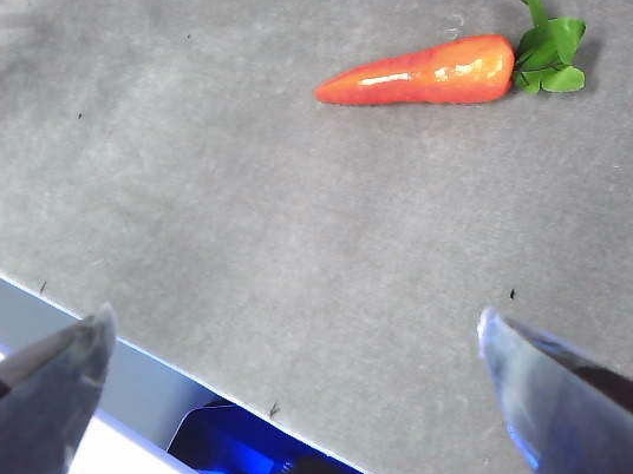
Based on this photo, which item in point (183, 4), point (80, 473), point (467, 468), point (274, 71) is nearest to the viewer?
point (467, 468)

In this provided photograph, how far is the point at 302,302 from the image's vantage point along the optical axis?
1.179ft

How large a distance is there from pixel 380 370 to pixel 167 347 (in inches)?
5.97

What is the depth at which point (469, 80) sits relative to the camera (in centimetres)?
34.6

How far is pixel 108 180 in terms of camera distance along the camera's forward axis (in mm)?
440

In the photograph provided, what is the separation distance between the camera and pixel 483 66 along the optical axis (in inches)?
13.40

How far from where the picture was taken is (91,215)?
0.43 m

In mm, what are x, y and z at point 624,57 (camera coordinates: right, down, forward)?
(201, -118, 352)

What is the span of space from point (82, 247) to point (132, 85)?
15.2 centimetres

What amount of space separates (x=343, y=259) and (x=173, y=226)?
0.14 m

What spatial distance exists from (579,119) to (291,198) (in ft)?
0.65

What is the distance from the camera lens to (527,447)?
116 mm

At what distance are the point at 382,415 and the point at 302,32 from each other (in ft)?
0.99

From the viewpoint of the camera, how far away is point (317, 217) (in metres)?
0.38

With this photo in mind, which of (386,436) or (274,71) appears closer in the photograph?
(386,436)

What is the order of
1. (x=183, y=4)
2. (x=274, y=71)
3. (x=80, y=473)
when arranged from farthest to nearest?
(x=183, y=4) → (x=274, y=71) → (x=80, y=473)

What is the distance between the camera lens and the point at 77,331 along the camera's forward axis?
11.2 cm

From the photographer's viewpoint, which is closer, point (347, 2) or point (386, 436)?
point (386, 436)

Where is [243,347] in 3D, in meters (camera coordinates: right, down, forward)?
(-0.049, 0.075, 0.361)

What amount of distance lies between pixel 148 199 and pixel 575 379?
37.4 cm

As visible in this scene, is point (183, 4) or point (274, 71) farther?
point (183, 4)

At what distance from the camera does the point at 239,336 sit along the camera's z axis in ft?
1.19

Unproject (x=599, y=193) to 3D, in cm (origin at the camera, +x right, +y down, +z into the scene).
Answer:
(17.1, -2.6, 32.9)
